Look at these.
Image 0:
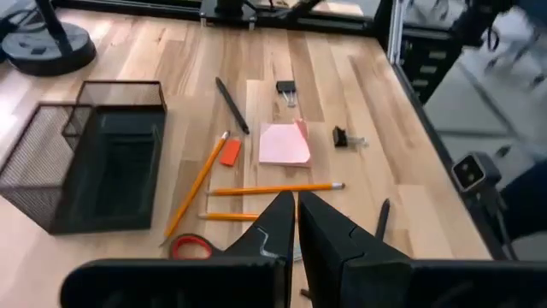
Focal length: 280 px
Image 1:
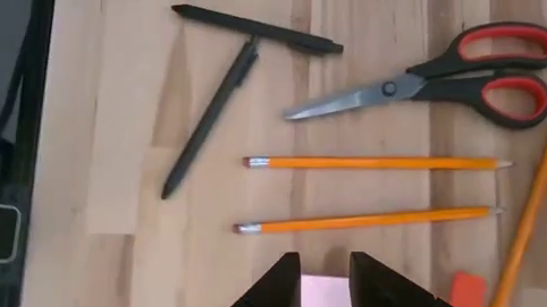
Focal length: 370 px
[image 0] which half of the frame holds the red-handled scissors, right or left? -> left
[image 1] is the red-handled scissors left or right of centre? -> right
